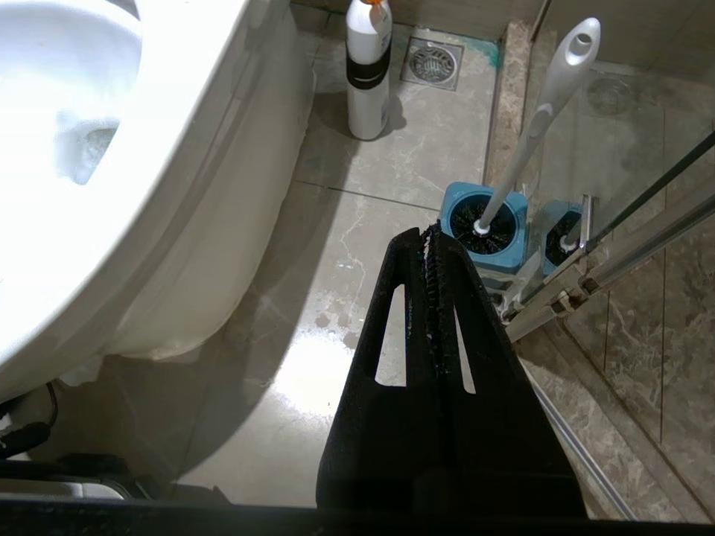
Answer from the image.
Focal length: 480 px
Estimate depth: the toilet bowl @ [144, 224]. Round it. Seen from the camera, the toilet bowl @ [144, 224] lies at a depth of 0.33 m.
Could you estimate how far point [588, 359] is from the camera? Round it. Seen from the camera, point [588, 359] lies at a depth of 0.66 m.
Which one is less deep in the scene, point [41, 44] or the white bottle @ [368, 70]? Looking at point [41, 44] and the white bottle @ [368, 70], the camera sits closer to point [41, 44].
